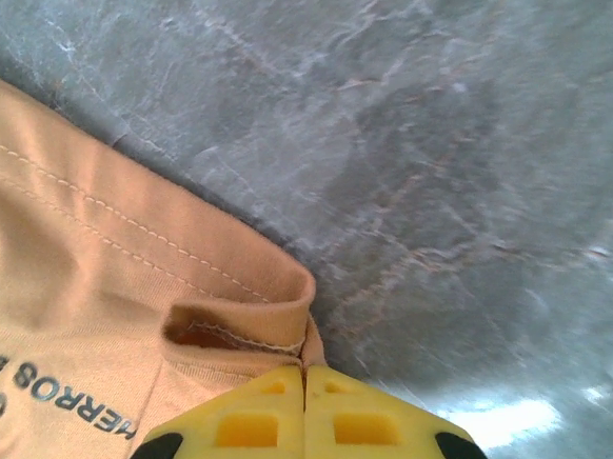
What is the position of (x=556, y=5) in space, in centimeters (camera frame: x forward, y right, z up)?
(7.3, 4.5, 4.0)

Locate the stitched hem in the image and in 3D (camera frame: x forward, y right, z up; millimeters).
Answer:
(229,335), at (99, -19, -25)

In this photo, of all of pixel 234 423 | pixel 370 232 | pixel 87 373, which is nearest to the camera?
pixel 234 423

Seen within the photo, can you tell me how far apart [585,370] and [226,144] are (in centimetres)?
9.1

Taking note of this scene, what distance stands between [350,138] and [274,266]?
3.4cm

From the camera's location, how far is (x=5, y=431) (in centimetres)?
11.9

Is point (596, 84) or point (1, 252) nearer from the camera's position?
point (596, 84)

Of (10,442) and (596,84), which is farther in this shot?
(10,442)

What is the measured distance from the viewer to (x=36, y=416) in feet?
0.38

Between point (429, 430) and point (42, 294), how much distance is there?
101 millimetres

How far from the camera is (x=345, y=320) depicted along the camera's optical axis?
9.6cm

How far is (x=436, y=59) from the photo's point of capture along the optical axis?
80 millimetres

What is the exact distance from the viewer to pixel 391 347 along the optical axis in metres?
0.10

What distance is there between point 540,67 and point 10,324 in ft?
0.46

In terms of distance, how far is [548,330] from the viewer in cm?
8.5

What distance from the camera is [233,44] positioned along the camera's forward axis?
0.293 feet

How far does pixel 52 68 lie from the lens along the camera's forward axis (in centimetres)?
10.2

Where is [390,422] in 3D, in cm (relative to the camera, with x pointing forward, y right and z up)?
(6.9, 1.4, -3.3)
